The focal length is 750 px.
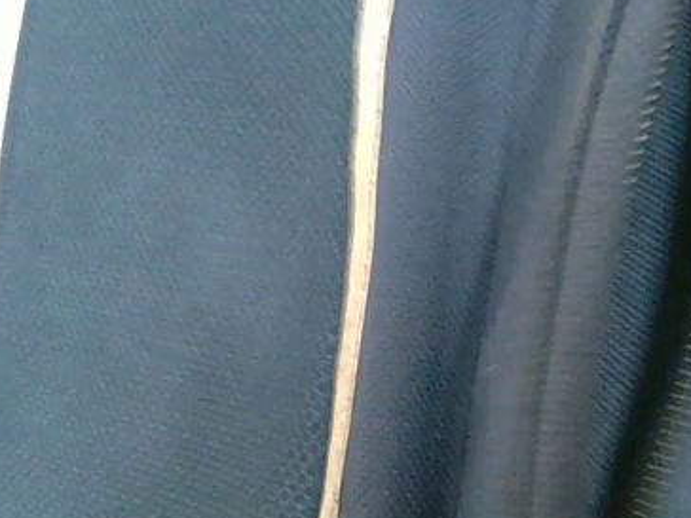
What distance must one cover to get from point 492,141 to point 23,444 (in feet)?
0.32

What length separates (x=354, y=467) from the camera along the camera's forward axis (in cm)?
8.8

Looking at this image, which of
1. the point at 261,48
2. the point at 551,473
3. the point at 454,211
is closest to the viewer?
the point at 551,473

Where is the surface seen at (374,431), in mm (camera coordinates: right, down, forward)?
(4, 21, 88)

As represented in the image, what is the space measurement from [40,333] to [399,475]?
8.1 cm

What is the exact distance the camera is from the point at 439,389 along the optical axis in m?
0.09

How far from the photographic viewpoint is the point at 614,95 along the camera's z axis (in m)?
0.07

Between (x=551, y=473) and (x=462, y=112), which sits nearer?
(x=551, y=473)

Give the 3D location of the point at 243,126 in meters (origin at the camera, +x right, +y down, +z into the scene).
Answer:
(-0.017, -0.022, 0.125)

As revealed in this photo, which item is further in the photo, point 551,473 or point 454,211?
point 454,211

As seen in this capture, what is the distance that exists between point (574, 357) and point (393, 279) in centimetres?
2.9

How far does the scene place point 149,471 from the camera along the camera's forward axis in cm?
11.8

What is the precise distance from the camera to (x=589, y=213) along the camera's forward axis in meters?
0.07

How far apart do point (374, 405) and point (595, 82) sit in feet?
0.14

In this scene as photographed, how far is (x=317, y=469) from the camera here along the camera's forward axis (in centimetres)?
10.5

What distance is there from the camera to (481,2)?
94 mm

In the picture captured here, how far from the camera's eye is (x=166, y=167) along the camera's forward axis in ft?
0.42
